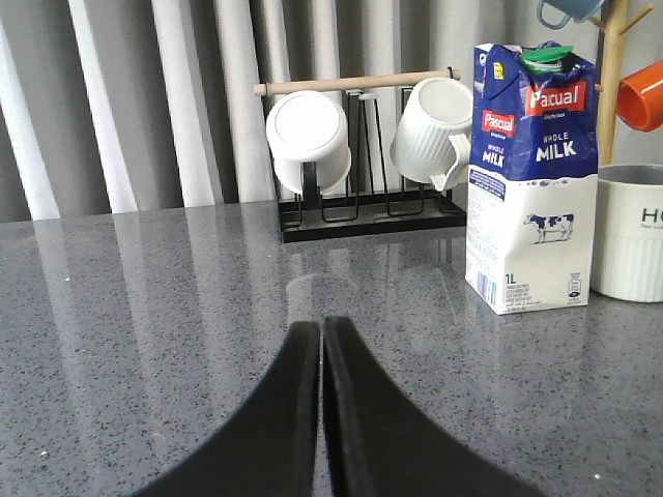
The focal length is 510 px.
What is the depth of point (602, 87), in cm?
66.3
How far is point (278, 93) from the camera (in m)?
0.590
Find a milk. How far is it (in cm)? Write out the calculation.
Pixel: (530, 176)
Endpoints: (528, 311), (538, 48)
Span in the image = sqrt((538 - 528)^2 + (311 - 48)^2) = 263 px
Actual span ≈ 19.3 cm
Distance from the camera = focal length * actual span / span in the image = 510 * 19.3 / 263 = 37.4 cm
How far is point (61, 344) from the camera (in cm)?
40.0
